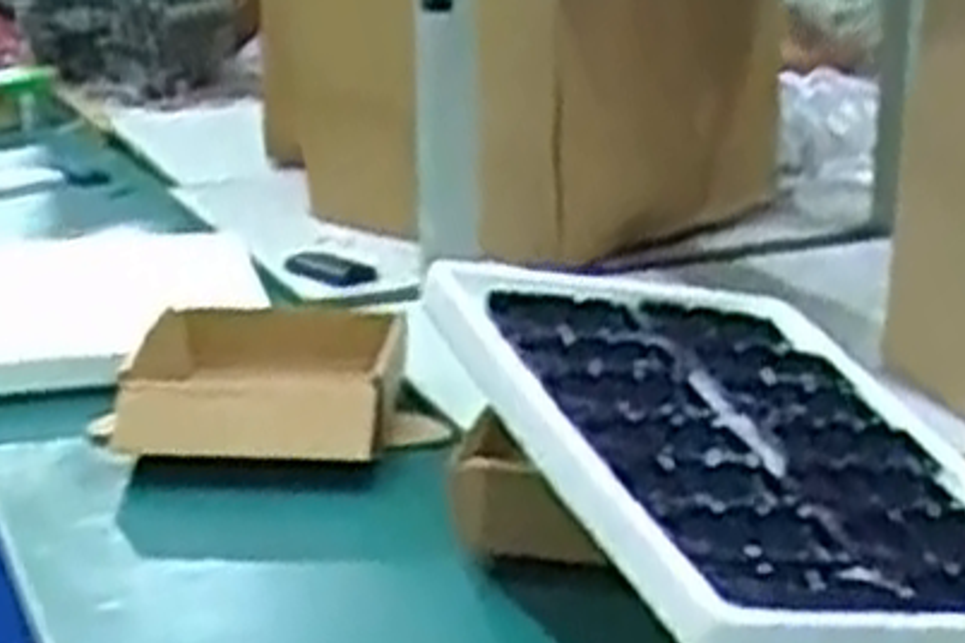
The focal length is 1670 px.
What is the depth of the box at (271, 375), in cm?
111.9
